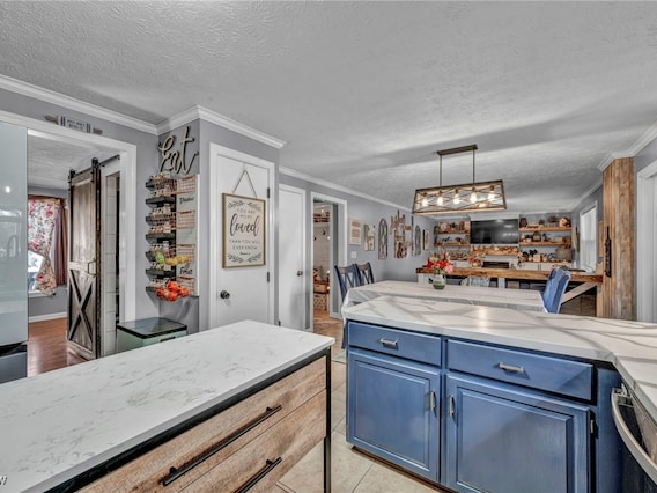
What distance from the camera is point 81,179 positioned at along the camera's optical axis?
3.31 meters

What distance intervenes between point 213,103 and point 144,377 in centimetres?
196

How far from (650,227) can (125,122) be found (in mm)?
4906

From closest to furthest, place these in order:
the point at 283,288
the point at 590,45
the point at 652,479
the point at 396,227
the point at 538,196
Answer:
the point at 652,479
the point at 590,45
the point at 283,288
the point at 538,196
the point at 396,227

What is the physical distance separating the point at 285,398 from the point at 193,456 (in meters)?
0.38

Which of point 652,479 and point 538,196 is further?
point 538,196

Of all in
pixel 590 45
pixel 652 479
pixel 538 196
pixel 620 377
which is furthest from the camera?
pixel 538 196

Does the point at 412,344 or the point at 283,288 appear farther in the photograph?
the point at 283,288

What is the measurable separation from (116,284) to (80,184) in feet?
4.30

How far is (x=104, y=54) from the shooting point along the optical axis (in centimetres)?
164

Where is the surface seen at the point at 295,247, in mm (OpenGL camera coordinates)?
(-495, -8, -4476)

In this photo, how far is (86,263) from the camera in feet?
10.9

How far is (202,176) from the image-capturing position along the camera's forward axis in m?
2.35

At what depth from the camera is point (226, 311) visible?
8.23 feet

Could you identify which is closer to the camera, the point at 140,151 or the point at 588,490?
the point at 588,490

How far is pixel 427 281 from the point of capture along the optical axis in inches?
189

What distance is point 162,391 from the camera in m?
0.90

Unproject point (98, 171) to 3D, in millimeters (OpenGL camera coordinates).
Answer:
(-2331, 757, -2981)

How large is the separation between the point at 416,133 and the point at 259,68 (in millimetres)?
1651

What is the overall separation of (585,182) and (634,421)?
531 cm

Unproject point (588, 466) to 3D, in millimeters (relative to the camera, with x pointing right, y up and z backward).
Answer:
(1071, -913, -1331)

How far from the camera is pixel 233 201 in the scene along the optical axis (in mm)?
2553

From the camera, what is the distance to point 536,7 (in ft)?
4.60
